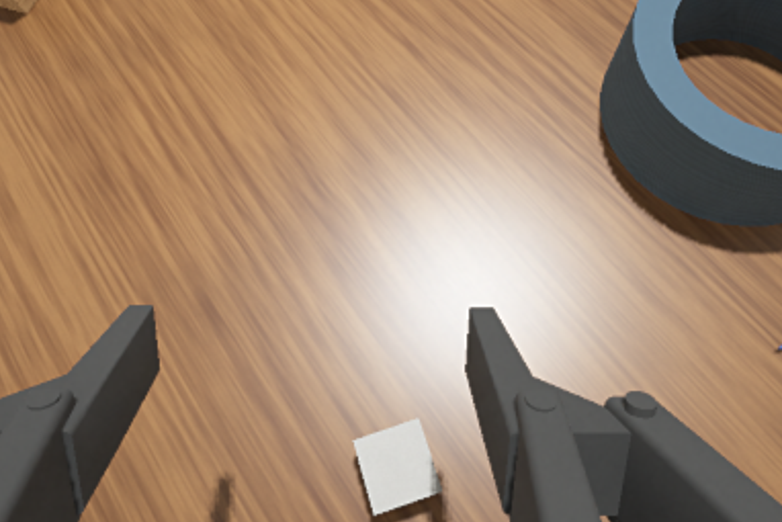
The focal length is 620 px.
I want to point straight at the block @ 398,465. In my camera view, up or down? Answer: down
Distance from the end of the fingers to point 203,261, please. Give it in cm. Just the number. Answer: 14
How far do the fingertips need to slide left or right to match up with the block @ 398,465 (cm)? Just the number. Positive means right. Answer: 2
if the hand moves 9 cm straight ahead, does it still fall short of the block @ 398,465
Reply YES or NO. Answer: NO
